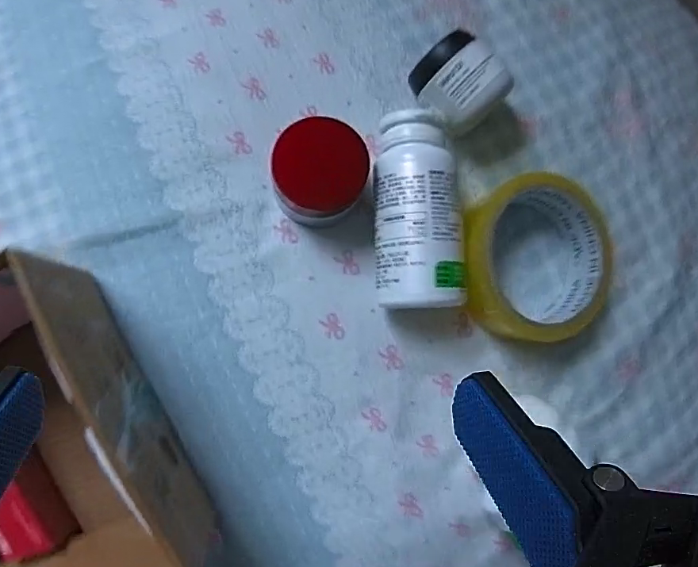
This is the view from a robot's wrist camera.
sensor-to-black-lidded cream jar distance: 0.243 meters.
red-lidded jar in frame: YES.
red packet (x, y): 19,522
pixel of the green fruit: Not in view.
